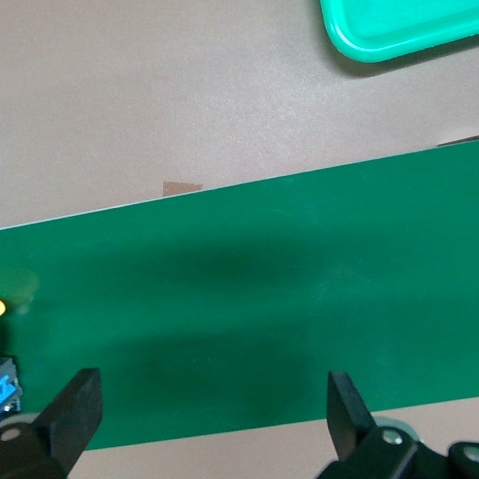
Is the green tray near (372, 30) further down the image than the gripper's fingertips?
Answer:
no
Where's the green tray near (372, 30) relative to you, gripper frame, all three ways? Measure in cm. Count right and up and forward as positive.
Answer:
[10.1, 19.2, 12.2]
